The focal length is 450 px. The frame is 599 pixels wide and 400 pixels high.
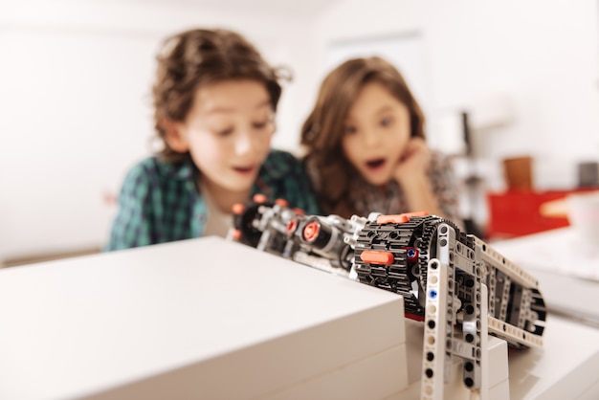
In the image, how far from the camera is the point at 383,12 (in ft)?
6.12

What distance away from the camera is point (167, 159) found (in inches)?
35.0

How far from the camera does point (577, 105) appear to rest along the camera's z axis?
202cm

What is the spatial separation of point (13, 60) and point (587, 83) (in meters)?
2.78

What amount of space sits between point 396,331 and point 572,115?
83.9 inches

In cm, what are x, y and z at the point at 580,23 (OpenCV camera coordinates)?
(122, -77, 195)

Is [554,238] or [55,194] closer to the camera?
[554,238]

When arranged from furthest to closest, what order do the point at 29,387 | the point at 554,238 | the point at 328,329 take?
the point at 554,238
the point at 328,329
the point at 29,387

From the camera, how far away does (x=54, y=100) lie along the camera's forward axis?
238cm

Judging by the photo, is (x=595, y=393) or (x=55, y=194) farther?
(x=55, y=194)

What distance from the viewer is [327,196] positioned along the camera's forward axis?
88cm

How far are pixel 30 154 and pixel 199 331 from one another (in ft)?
8.14

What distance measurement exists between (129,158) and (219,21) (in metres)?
0.92

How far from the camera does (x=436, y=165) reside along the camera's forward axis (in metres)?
0.94

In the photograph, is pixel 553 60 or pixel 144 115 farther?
pixel 144 115

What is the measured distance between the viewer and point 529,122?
7.36 ft

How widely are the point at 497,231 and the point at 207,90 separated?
1769 mm

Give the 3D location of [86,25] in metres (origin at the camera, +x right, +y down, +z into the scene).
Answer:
(-1.14, -0.93, 2.39)

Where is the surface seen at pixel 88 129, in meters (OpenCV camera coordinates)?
(-1.15, -0.38, 2.44)

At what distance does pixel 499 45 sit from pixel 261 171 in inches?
73.4

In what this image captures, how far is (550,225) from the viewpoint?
1812 millimetres

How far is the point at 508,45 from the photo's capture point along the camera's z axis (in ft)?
7.30

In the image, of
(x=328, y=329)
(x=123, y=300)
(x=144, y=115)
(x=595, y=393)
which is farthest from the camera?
(x=144, y=115)
